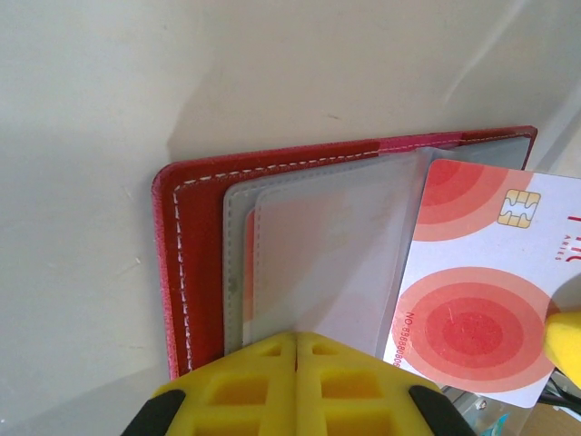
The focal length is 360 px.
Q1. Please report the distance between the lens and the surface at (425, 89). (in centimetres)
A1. 10.0 cm

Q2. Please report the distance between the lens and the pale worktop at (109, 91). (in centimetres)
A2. 5.3 cm

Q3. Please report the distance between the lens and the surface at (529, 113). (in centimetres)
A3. 15.2 cm

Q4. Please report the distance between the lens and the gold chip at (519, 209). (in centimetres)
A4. 10.2 cm

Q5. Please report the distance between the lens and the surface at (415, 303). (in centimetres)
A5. 12.4 cm

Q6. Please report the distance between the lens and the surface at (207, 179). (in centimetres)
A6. 6.5 cm

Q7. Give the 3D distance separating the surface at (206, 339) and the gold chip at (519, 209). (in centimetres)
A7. 9.2 cm

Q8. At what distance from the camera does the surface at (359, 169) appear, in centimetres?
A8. 9.0 cm

